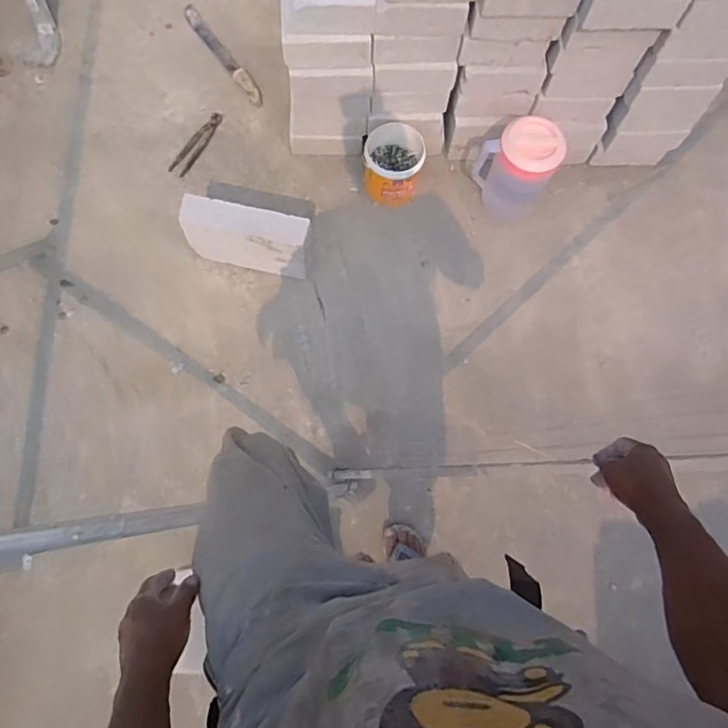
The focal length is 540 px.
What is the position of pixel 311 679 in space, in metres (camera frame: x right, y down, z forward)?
(-0.038, 0.228, 0.392)

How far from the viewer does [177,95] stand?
1633 millimetres

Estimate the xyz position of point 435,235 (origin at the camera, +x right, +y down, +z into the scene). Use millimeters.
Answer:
(203, -362, 1526)

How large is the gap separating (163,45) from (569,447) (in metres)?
1.663

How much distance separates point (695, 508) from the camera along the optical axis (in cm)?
137.6

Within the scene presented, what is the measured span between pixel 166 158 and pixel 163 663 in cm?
143.2

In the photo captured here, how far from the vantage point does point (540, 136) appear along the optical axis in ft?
4.206

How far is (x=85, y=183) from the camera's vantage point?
1546 mm

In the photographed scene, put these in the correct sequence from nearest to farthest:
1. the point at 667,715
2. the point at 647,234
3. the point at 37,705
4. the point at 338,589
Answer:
the point at 667,715
the point at 338,589
the point at 37,705
the point at 647,234

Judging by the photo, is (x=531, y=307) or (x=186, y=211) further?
(x=531, y=307)

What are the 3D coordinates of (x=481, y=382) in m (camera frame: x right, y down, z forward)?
(0.310, 0.050, 1.426)

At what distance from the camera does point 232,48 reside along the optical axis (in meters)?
1.684

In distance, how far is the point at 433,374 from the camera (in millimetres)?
1426

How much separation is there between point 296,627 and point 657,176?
5.409 ft

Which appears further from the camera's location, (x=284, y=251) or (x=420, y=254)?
(x=420, y=254)

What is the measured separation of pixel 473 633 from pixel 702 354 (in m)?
1.367

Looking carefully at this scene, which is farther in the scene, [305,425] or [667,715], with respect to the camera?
[305,425]

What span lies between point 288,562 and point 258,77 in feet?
4.985

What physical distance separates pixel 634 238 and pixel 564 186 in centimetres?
25.2

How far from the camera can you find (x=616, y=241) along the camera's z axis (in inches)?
61.70

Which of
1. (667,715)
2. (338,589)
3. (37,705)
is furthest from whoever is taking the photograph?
(37,705)

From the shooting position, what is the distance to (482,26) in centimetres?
121.0

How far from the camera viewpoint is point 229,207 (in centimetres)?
127.1
